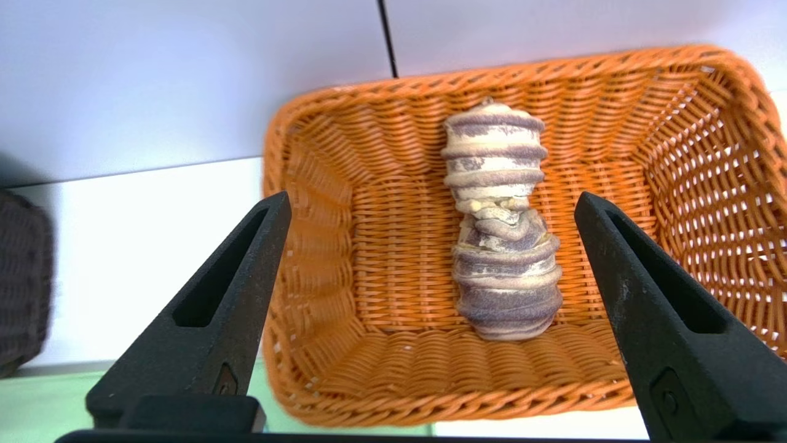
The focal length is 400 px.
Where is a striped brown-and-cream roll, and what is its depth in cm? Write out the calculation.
Position in the image: (498, 224)
Opposite edges: (491, 100), (513, 340)
Size in the image = sqrt((513 - 491)^2 + (340 - 100)^2) = 241 px
Actual size ≈ 15.0 cm
Depth = focal length * actual size / size in the image = 400 * 15.0 / 241 = 24.9 cm
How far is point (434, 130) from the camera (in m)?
0.280
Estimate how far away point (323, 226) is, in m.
0.286
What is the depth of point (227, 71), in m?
0.242
